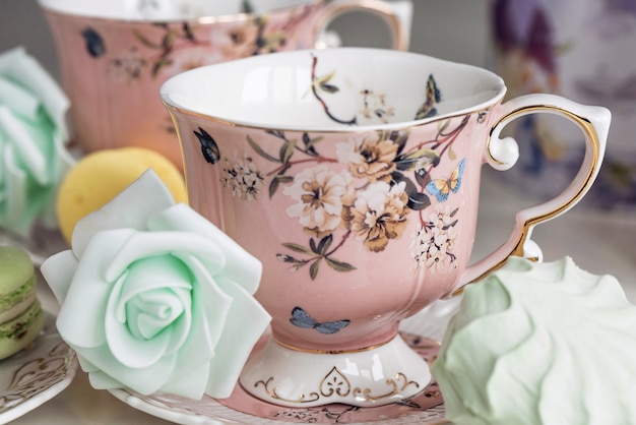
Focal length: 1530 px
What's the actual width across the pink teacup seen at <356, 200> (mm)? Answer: 99 millimetres
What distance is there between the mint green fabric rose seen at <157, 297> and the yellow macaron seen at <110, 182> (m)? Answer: 0.131 metres
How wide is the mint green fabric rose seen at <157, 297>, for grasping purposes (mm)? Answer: 54 millimetres
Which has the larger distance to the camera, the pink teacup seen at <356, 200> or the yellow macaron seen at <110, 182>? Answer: the yellow macaron
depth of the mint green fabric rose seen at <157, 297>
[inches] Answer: 14.7 inches
